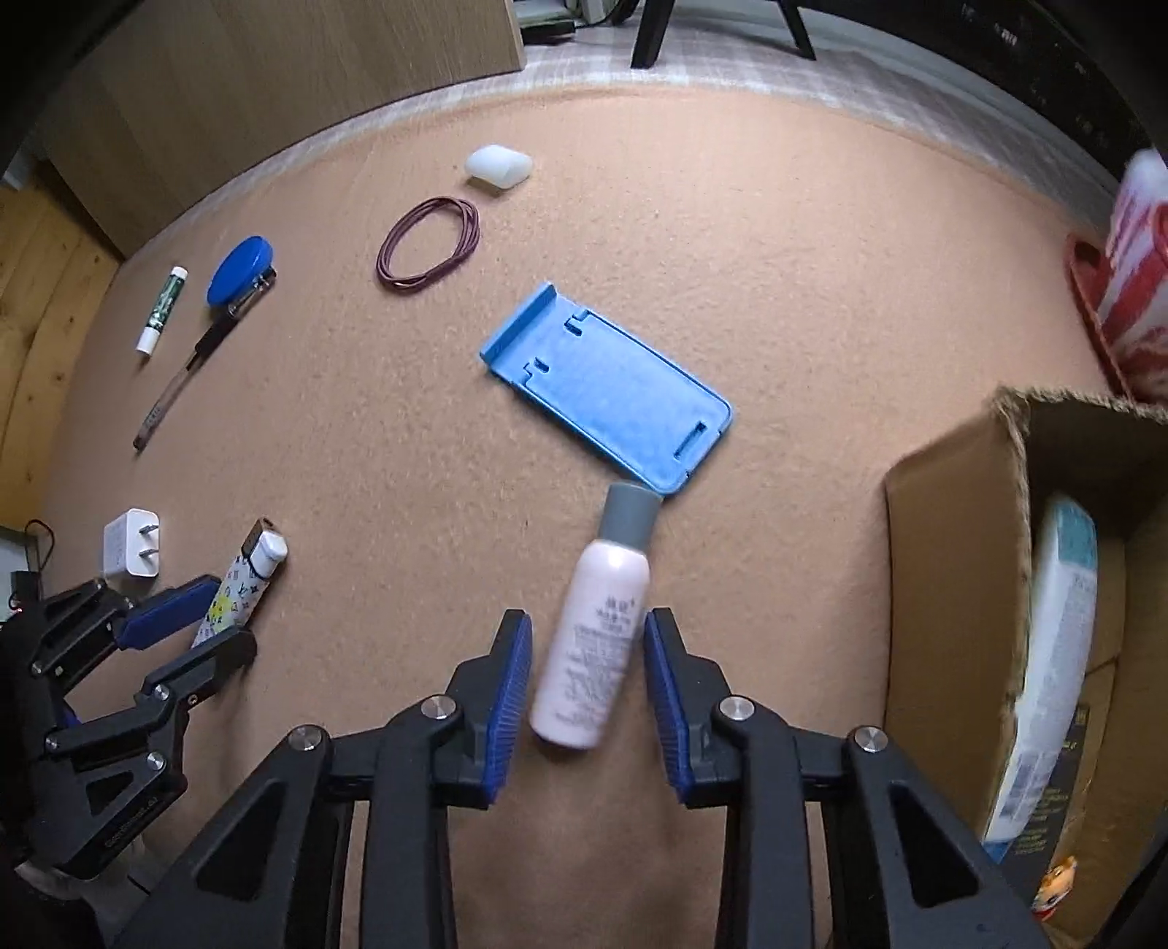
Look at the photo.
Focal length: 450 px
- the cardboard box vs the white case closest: the cardboard box
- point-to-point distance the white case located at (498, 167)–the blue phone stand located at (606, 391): 4.9 in
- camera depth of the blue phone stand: 5.3 in
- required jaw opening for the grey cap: 0.5 in
